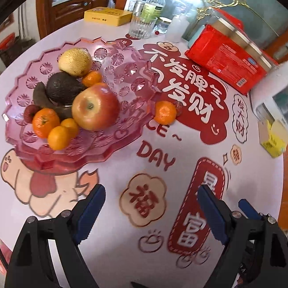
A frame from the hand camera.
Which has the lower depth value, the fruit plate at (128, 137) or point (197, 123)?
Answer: The fruit plate at (128, 137)
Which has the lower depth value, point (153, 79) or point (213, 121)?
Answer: Point (153, 79)
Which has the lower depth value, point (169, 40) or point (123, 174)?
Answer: Point (123, 174)
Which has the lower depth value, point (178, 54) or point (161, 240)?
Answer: Point (161, 240)
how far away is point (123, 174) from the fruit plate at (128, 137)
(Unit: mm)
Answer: 81 mm
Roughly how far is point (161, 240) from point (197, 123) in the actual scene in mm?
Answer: 260 mm
